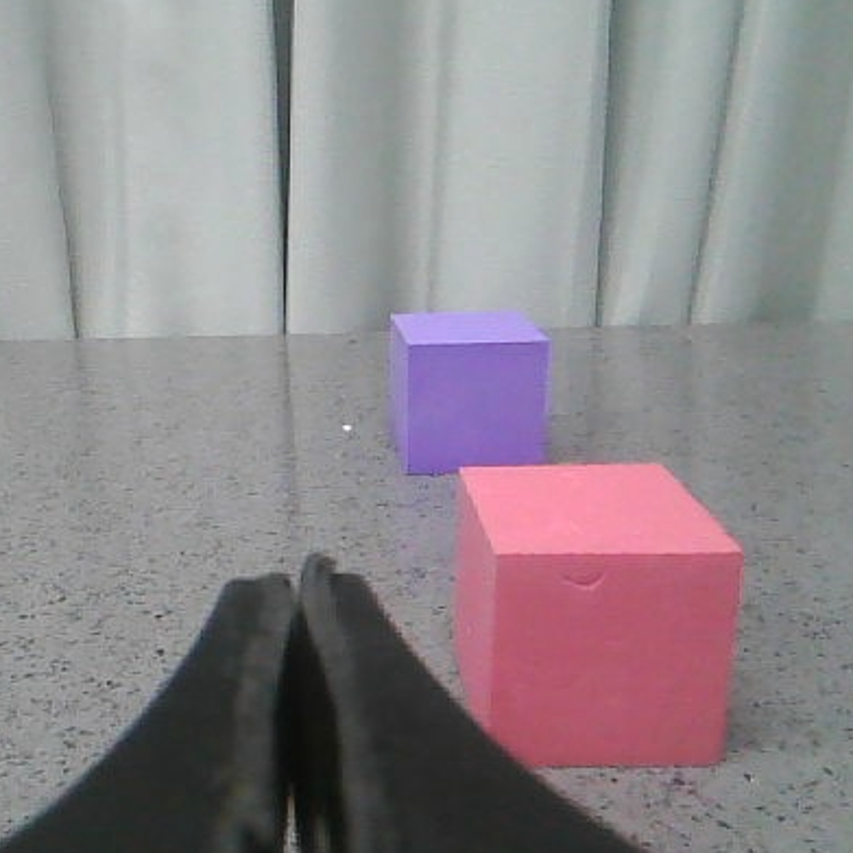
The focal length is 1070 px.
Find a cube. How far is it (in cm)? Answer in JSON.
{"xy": [598, 577], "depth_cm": 25.9}
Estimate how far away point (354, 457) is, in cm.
49.8
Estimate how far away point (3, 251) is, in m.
0.714
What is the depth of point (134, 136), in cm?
69.9
